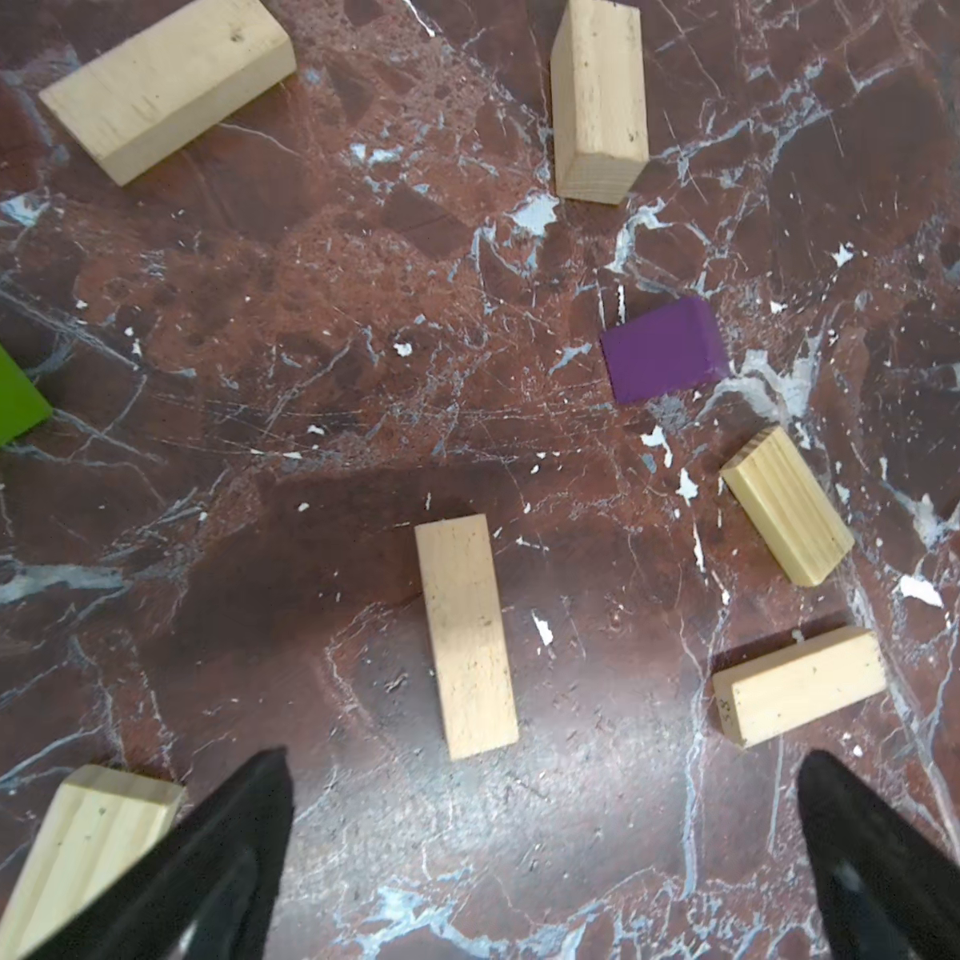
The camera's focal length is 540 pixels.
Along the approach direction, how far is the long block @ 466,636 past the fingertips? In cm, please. Approx. 8.2 centimetres
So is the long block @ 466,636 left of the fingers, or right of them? Left
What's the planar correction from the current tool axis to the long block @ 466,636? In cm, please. Left: 2.7 centimetres, down: 4.1 centimetres
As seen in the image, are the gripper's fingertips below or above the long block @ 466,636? Below
